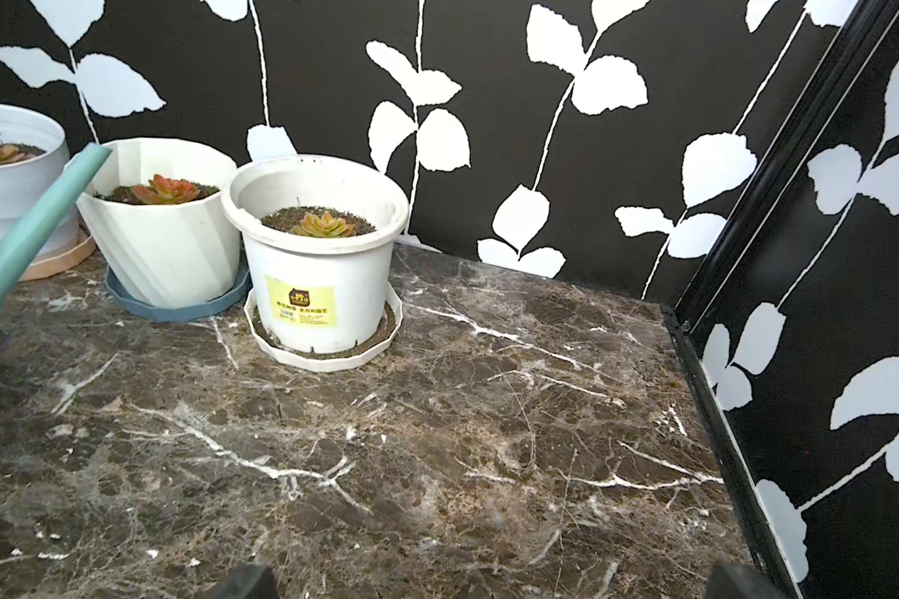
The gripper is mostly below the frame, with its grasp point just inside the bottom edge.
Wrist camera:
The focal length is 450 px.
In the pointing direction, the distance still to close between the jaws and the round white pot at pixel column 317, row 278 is 32 cm.
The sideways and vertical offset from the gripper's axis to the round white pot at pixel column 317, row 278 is 16 cm to the left and 6 cm down.
